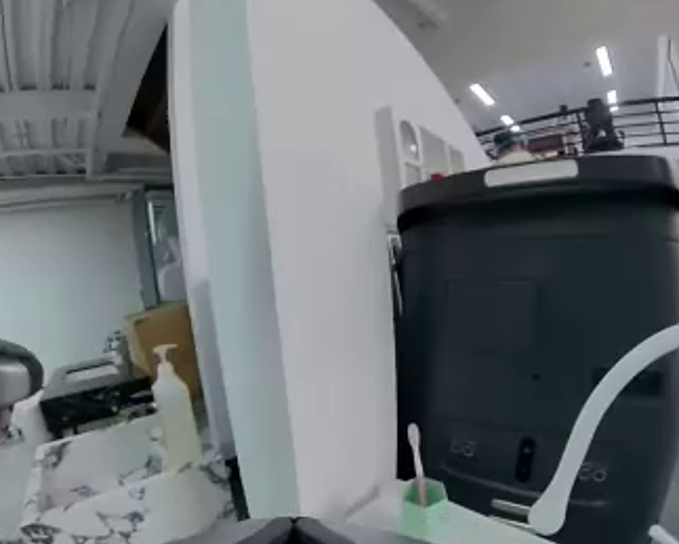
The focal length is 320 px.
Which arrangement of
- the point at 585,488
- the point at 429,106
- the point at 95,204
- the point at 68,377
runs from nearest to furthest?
the point at 585,488
the point at 68,377
the point at 429,106
the point at 95,204

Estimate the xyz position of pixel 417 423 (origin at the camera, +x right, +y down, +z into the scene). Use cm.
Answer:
(16.8, 30.4, 59.9)

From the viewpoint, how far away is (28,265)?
8.099ft

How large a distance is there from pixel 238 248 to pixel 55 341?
11.563 ft

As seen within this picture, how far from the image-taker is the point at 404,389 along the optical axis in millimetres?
626

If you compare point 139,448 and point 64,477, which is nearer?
point 64,477

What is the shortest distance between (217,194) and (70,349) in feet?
11.380

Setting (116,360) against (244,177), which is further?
(116,360)

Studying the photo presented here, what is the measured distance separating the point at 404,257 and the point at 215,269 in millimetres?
367

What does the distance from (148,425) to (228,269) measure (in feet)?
2.481

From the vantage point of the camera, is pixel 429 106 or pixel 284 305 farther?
pixel 429 106

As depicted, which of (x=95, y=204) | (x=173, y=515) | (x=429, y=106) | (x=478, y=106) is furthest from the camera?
(x=478, y=106)

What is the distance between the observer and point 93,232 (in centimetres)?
302.4

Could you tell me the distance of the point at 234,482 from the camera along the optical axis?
2.033ft

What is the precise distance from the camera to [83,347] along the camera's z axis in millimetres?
2689

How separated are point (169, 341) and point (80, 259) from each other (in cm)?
260.9

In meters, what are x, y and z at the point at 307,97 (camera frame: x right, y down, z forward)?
(-0.042, -0.266, 0.474)

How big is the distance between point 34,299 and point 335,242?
3.686 meters

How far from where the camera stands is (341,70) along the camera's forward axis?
53.6 centimetres

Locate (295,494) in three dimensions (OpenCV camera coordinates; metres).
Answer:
(-0.061, 0.329, 0.392)

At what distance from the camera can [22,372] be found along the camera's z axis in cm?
11.6

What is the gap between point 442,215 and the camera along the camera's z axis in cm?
57.4

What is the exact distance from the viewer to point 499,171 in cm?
46.7
